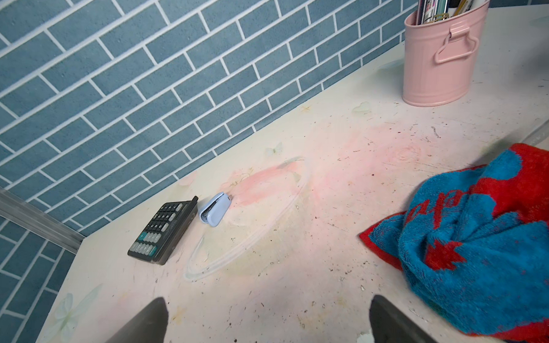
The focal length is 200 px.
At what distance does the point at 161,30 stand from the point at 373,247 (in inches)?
19.77

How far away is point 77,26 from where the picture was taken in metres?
0.363

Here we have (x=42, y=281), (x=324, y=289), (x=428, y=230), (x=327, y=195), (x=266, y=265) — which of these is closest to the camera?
(x=428, y=230)

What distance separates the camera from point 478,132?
0.923 ft

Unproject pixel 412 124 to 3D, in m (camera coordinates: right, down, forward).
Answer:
(0.218, -0.068, 0.335)

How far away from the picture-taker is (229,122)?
1.755 feet

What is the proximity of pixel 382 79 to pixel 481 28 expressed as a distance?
0.635 ft

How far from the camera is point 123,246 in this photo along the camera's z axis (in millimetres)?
409

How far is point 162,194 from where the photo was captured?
49.5 centimetres

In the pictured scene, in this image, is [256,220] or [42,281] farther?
[42,281]

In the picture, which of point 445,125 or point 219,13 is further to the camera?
point 219,13

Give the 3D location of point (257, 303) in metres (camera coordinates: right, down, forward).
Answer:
(-0.020, 0.143, 0.230)

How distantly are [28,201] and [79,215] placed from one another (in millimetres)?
97

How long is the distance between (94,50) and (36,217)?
39.8 cm

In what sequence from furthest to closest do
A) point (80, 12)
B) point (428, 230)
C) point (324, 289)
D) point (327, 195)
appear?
point (80, 12) > point (327, 195) > point (324, 289) > point (428, 230)

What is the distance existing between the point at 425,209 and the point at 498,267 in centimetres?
6.9

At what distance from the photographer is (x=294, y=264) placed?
24.7 centimetres

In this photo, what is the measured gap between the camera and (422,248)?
0.188 meters

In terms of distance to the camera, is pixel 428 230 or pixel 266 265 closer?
pixel 428 230

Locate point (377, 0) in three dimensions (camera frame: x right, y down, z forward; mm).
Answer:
(250, -388, 530)

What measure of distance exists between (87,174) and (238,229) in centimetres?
42.7

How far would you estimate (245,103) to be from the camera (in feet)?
1.736

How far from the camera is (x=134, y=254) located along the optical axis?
351 millimetres
